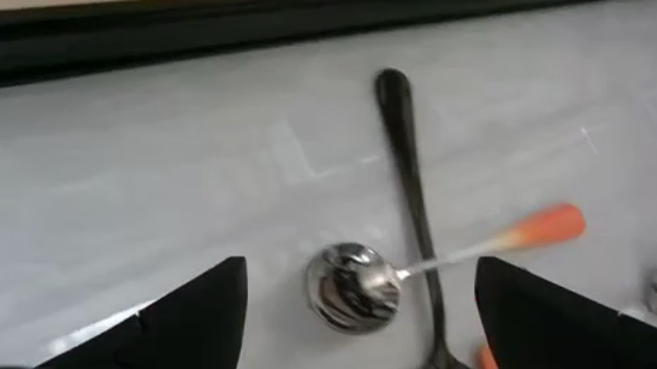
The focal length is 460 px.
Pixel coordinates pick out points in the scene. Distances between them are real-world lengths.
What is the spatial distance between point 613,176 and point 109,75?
26.8 cm

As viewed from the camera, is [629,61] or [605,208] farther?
[629,61]

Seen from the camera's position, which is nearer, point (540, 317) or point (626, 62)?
point (540, 317)

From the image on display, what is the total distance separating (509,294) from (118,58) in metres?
0.17

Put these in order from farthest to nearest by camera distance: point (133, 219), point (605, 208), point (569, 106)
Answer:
point (569, 106)
point (605, 208)
point (133, 219)

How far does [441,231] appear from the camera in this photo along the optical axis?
20.9 cm

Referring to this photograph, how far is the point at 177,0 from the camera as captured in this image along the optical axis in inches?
7.48

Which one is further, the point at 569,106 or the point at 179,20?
the point at 569,106

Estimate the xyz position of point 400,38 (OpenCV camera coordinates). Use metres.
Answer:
(0.037, -0.076, 0.244)

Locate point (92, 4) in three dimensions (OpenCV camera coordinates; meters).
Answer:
(-0.090, -0.069, 0.175)

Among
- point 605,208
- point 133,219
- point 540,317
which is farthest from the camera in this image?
point 605,208

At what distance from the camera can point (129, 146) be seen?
0.565ft

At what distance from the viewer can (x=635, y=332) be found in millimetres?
68

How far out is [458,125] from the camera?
0.775ft

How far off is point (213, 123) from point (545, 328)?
0.15 metres

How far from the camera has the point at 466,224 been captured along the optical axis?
0.22 metres

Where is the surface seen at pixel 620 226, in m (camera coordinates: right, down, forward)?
(0.160, 0.023, 0.252)

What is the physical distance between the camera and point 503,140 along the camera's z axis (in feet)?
0.80

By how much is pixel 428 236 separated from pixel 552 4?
0.664 ft

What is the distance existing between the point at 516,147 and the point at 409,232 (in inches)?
3.42

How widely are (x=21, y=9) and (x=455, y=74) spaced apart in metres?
0.20

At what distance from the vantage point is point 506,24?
0.920 feet

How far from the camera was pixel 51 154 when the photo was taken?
0.528 ft
